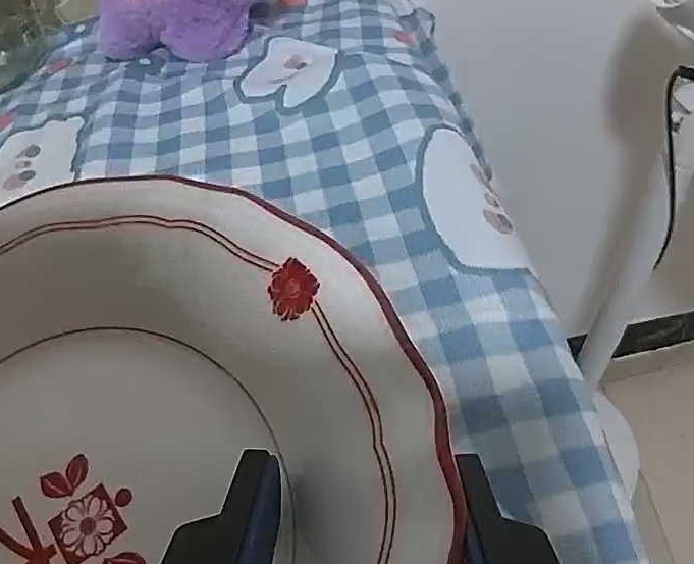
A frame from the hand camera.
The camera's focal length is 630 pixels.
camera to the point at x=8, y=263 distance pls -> 0.152 m
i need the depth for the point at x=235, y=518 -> 0.095 m
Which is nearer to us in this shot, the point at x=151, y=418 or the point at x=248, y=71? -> the point at x=151, y=418
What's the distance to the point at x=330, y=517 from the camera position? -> 0.110 m
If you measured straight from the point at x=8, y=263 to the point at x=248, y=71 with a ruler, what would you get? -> 0.268 m
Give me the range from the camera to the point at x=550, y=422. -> 0.207 m
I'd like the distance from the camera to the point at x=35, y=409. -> 0.146 m
